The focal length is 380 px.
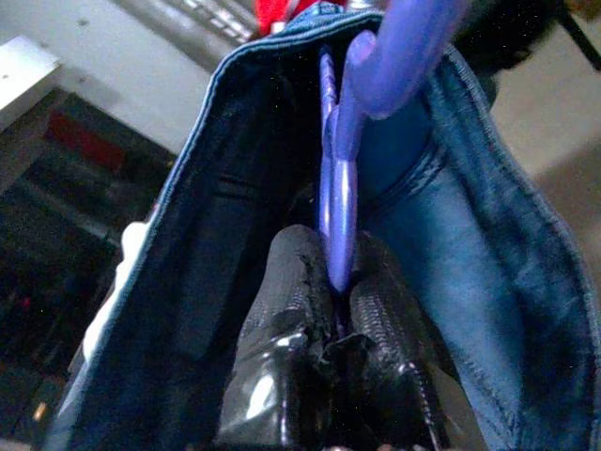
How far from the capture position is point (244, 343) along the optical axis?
0.197 ft

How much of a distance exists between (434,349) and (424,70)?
0.138 feet

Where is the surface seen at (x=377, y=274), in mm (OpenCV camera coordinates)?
(15, 10, 70)

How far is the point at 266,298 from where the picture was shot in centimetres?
6.5

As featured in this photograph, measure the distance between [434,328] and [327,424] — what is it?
2.4cm

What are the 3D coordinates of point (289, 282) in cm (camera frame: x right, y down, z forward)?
(-0.2, 1.0, 6.6)

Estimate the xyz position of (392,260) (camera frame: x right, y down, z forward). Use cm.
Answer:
(1.9, 0.8, 7.6)

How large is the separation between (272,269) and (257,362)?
0.019 m

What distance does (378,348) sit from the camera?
59mm

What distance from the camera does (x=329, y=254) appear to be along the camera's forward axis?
7.2cm

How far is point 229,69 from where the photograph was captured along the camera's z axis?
128 mm

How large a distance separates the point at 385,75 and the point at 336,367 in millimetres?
45

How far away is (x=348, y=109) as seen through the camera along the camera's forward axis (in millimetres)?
63

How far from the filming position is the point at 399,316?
6.2cm

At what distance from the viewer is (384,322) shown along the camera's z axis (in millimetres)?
61

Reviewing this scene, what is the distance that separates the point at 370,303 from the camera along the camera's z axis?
6.5 cm
